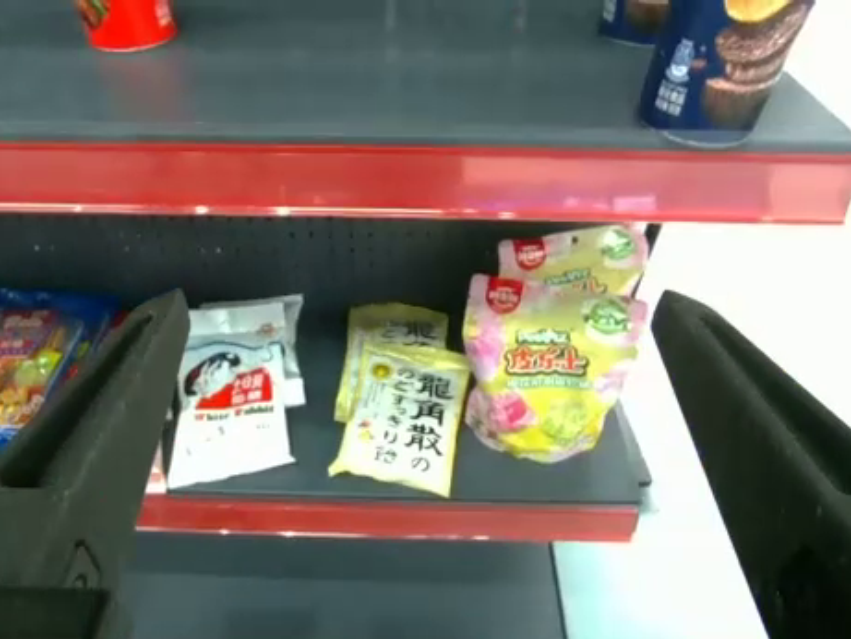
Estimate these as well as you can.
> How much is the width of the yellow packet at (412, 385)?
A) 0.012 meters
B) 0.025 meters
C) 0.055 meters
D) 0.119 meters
D
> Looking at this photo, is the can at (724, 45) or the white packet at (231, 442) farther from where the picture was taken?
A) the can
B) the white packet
B
